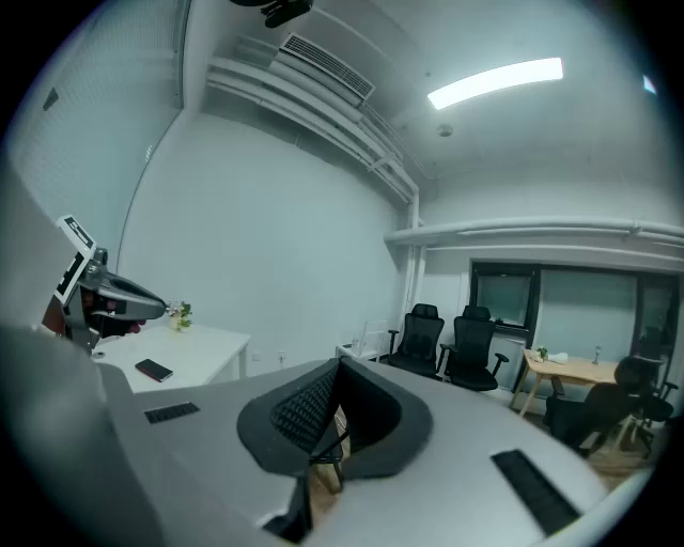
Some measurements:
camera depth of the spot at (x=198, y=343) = 0.67 m
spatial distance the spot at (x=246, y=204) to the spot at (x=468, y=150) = 2.93 m
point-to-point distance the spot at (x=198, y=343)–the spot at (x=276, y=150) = 1.83 m
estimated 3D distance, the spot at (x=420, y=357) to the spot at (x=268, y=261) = 2.10 m
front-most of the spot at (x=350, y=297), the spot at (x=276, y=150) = the spot at (x=276, y=150)
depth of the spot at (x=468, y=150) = 1.58 m
